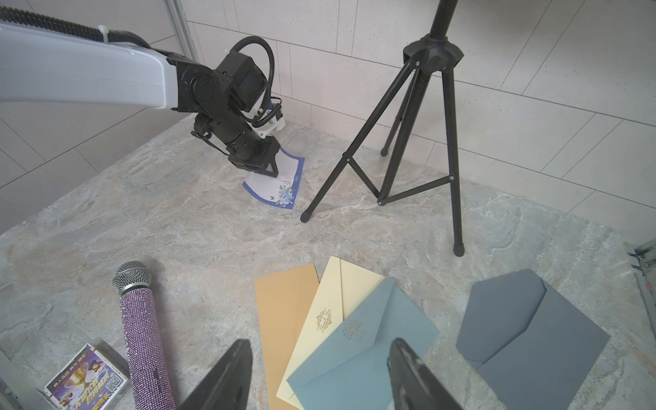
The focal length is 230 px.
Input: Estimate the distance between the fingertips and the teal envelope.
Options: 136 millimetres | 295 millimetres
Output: 295 millimetres
